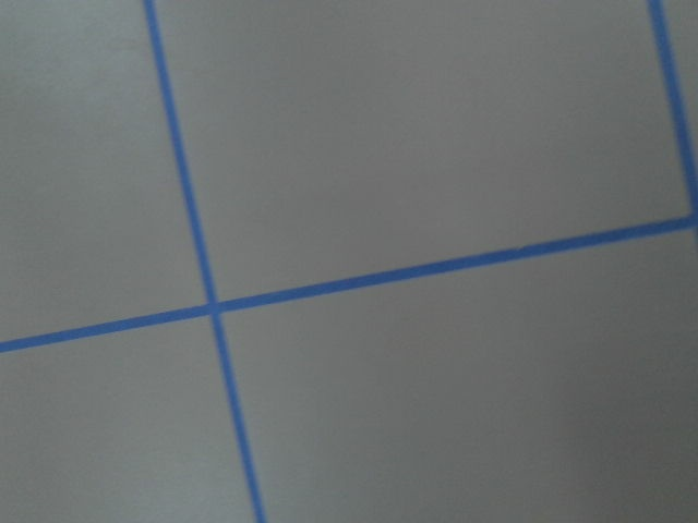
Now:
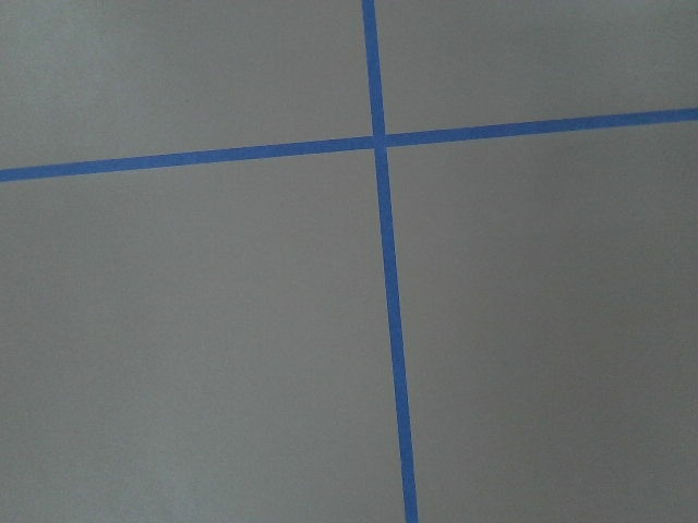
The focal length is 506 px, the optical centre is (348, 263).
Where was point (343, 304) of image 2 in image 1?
[194, 448]
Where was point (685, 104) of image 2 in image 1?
[478, 250]
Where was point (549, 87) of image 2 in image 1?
[348, 247]
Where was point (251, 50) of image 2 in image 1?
[97, 237]
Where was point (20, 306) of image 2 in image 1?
out of view
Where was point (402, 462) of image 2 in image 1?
out of view
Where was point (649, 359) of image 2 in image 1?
[463, 491]
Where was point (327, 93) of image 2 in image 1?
[161, 268]
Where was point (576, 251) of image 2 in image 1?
[387, 395]
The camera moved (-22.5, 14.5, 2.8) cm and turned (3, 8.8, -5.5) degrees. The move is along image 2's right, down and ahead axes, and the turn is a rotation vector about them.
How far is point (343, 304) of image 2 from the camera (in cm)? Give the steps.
In image 1: (194, 448)
Lens distortion: small
Without the rotation = (194, 448) rotated by (-3, -8.8, 5.5) degrees = (79, 471)
Shift in x = 79 − 343 = -264 px
Pixels from centre = 79 − 348 = -269 px
Depth = (focal length × move right − pixels from centre × move ahead) ÷ shift = (506 × (-22.5) − (-269) × 2.8) ÷ (-264) = (-11385 − (-753.2)) ÷ (-264) = -10631.8 ÷ (-264) = 40.3 cm
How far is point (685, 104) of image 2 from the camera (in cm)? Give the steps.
In image 1: (478, 250)
Lens distortion: small
Without the rotation = (478, 250) rotated by (-3, -8.8, 5.5) degrees = (397, 285)
Shift in x = 397 − 685 = -288 px
Pixels from centre = 397 − 348 = 49 px
Depth = (focal length × move right − pixels from centre × move ahead) ÷ shift = (506 × (-22.5) − 49 × 2.8) ÷ (-288) = (-11385 − 137.2) ÷ (-288) = -11522.2 ÷ (-288) = 40.0 cm
